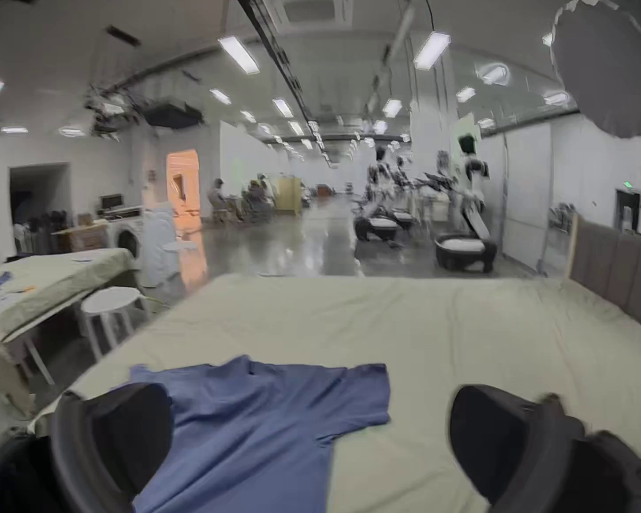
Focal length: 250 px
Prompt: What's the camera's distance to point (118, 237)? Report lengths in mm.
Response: 1996 millimeters

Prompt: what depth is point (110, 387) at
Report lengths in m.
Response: 0.378 meters

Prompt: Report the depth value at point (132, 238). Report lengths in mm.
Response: 1974 millimeters

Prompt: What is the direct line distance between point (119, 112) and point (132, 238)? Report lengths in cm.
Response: 589.7 centimeters

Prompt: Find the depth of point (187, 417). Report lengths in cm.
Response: 33.2 centimeters

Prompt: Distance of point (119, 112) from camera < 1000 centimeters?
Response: yep

